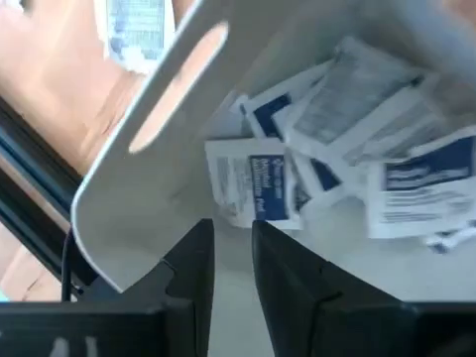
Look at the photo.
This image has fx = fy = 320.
For someone facing the lens head-on, which arm, left or right, could reach the small packet at pixel (366, 75) without crossing their body?
=> Left.
If the small packet at pixel (366, 75) swapped spots with whatever lies at the centre of the frame, would the centre item head right or left?
=> Right.
Suppose a robot must pull the white packet at pixel (427, 188), not push it, so it lines up with the image centre. Which side of the white packet at pixel (427, 188) should the gripper hold, left or right?
=> Left.
